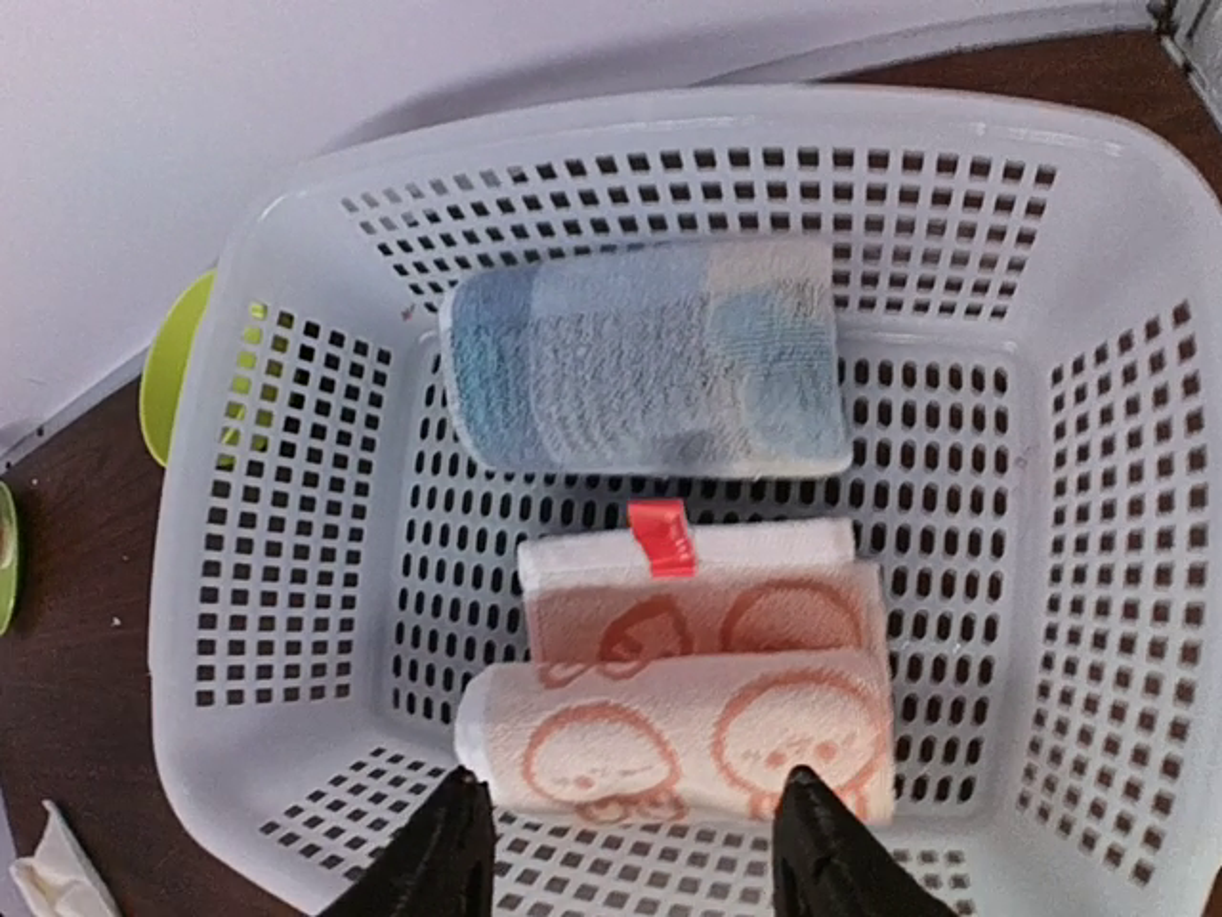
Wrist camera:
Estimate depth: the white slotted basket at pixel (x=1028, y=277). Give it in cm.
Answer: 19.2
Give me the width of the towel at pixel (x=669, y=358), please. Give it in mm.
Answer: 74
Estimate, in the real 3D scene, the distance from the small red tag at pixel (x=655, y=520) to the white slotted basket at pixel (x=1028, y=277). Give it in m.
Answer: 0.157
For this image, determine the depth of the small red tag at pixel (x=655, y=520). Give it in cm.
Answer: 18.3
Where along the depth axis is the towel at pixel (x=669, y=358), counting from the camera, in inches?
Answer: 7.6
